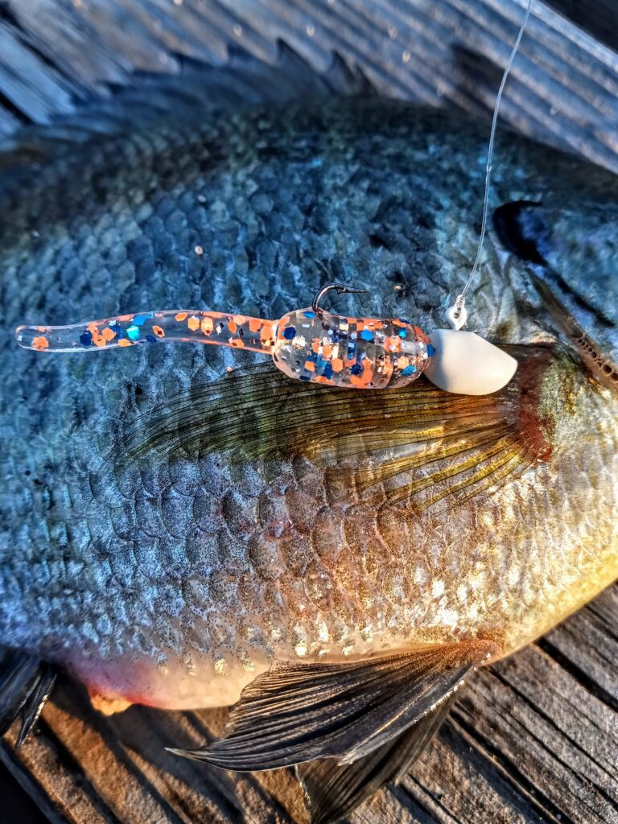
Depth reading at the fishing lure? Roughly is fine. 8 centimetres
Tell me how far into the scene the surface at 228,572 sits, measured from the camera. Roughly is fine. 9 centimetres
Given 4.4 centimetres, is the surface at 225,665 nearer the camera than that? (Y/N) N
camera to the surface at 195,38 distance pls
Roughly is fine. 12 centimetres
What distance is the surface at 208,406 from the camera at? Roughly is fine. 9 centimetres
